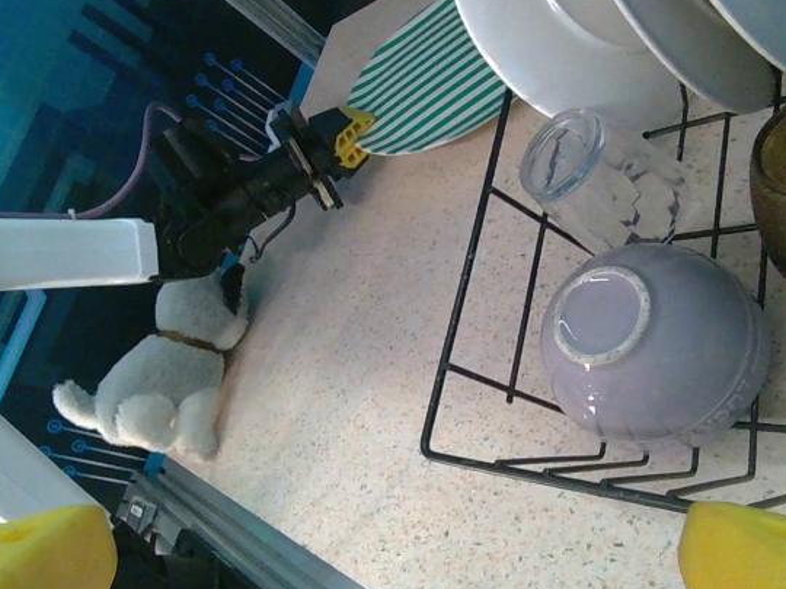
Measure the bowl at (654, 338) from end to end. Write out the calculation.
Physical size ≈ 9.8 cm
Opposite edges: (655, 245), (655, 441)
Size in pixels = 441 - 245 = 196 px
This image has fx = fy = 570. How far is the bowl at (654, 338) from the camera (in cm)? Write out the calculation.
Distance = focal length * physical size / size in pixels = 570 * 9.8 / 196 = 28.5 cm
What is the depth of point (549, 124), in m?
0.335
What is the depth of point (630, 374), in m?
0.264
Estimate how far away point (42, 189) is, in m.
0.732
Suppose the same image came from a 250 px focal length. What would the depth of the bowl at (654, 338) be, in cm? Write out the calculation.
Distance = focal length * physical size / size in pixels = 250 * 9.8 / 196 = 12.5 cm
